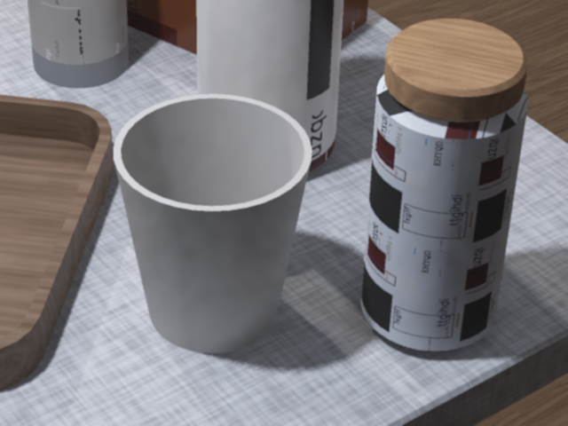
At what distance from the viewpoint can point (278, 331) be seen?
0.673m

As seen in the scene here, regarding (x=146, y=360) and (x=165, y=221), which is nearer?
(x=165, y=221)

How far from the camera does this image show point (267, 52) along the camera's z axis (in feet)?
2.310

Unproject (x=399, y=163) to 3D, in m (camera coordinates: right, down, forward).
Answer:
(0.046, -0.019, 0.606)

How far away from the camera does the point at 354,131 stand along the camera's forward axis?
79.3 centimetres

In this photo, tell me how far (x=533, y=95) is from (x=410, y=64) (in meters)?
1.790

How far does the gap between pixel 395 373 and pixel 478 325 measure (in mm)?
41

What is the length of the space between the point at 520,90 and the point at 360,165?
18.6 cm

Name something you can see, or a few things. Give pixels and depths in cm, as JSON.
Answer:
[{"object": "jar", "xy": [443, 182], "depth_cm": 60.1}]

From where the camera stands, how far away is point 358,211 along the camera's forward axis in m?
0.741

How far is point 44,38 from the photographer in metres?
0.804

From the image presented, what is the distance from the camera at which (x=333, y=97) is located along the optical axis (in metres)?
0.744

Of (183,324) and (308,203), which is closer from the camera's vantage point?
(183,324)

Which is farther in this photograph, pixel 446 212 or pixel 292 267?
pixel 292 267

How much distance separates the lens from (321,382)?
2.129 ft

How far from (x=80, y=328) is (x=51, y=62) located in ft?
0.638

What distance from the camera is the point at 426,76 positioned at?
0.585 m

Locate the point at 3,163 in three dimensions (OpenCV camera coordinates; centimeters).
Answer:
(-13.9, -2.4, 75.9)
